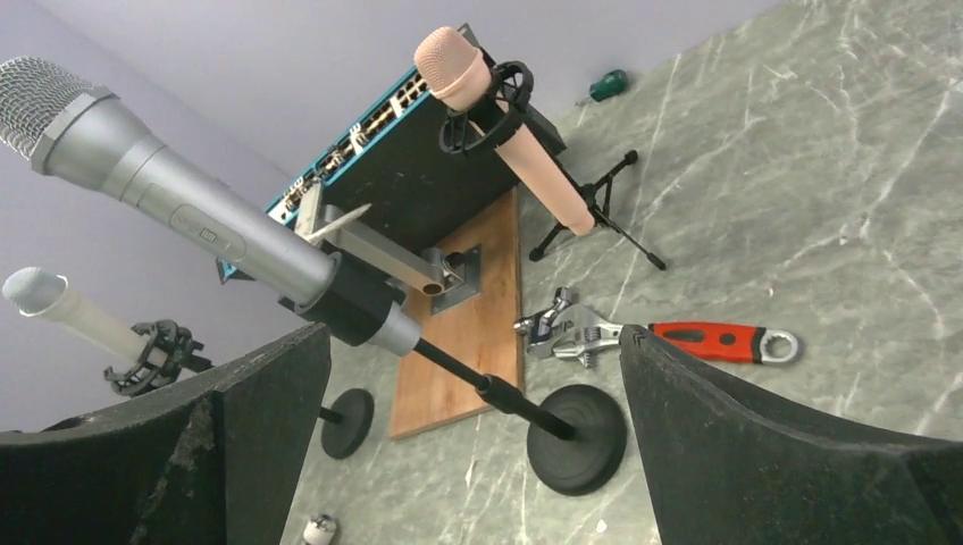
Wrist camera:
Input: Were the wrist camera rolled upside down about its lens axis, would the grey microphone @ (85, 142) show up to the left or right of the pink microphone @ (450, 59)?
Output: right
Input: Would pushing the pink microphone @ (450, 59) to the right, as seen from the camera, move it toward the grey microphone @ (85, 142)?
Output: no
